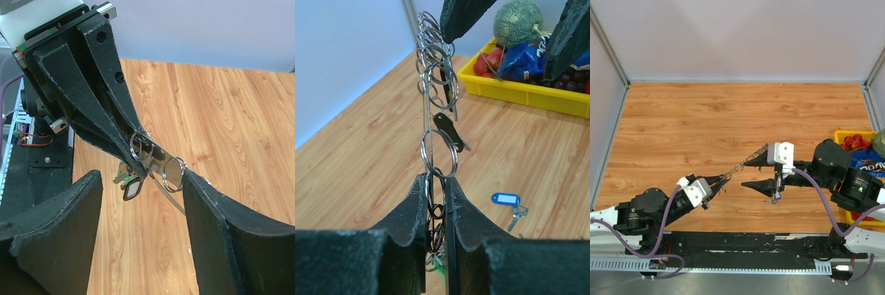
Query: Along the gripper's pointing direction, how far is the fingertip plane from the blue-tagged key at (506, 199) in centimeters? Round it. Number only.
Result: 14
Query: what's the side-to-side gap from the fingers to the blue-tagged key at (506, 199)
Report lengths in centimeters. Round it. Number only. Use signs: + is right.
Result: 11
